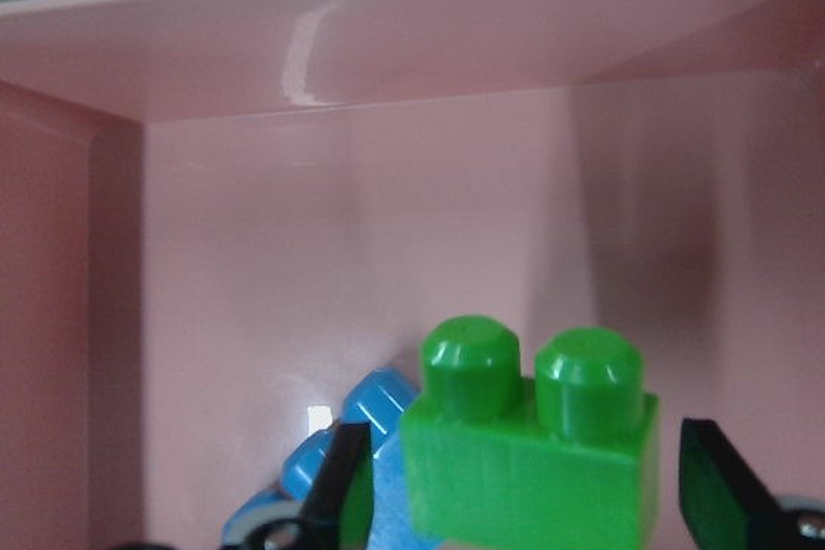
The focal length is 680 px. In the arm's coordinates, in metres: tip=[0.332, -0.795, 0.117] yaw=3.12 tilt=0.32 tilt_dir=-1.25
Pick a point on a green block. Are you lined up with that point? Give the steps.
Green block: pixel (537, 447)
Where the gripper would land: (523, 450)
Gap right in the image ≈ 0.004 m
Gap up in the image ≈ 0.003 m
Image right, in the arm's axes = (cos(yaw), sin(yaw)) = (cos(3.12), sin(3.12)) = (-1.000, 0.022)
Image up, in the arm's axes = (-sin(yaw), cos(yaw)) = (-0.022, -1.000)
Move = gap right × image right + gap up × image up = 0.004 × (-1.000, 0.022) + 0.003 × (-0.022, -1.000) = (-0.004, -0.003) m
Goal = tip + move = (0.332, -0.795) + (-0.004, -0.003) = (0.328, -0.798) m
Length of the move = √((-0.004)² + (-0.003)²) = 0.005 m
Lined up (within 0.02 m)? 0.005 < 0.02, so yes
